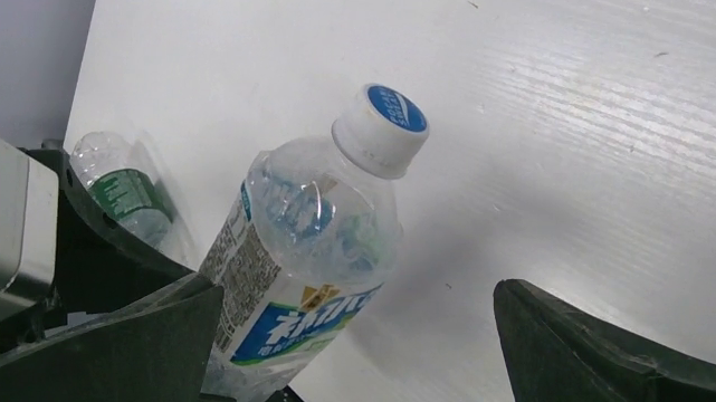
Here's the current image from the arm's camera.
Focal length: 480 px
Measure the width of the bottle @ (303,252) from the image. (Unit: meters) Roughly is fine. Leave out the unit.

0.07

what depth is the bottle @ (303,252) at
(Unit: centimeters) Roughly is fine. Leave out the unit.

18

